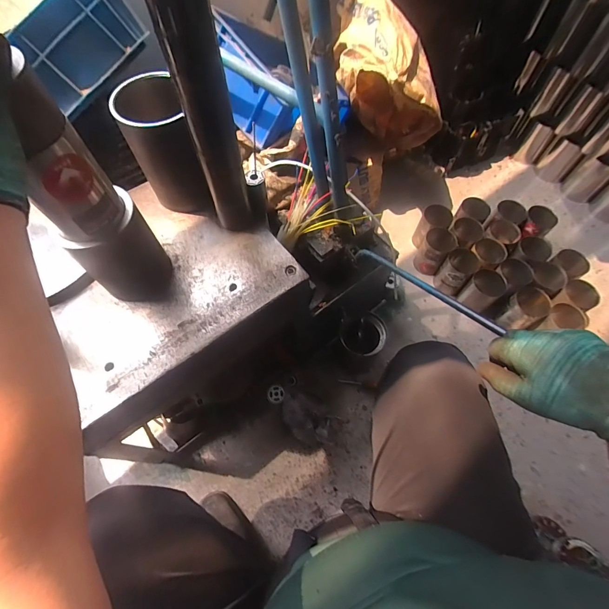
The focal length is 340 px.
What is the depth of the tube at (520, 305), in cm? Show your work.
Endpoints: (536, 286), (509, 329)
Actual size ≈ 14.3 cm
Size in pixels = √((536 − 509)² + (329 − 286)²) = 51 px
Depth = focal length × actual size ÷ size in pixels = 340 × 14.3 ÷ 51 = 95.3 cm
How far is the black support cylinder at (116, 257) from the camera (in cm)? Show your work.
Endpoints: (115, 186), (160, 299)
Actual size ≈ 18.6 cm
Size in pixels = √((160 − 115)² + (299 − 186)²) = 122 px
Depth = focal length × actual size ÷ size in pixels = 340 × 18.6 ÷ 122 = 51.8 cm
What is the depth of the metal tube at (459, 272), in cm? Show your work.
Endpoints: (472, 252), (439, 290)
Actual size ≈ 15.7 cm
Size in pixels = √((472 − 439)² + (290 − 252)²) = 50 px
Depth = focal length × actual size ÷ size in pixels = 340 × 15.7 ÷ 50 = 106.8 cm
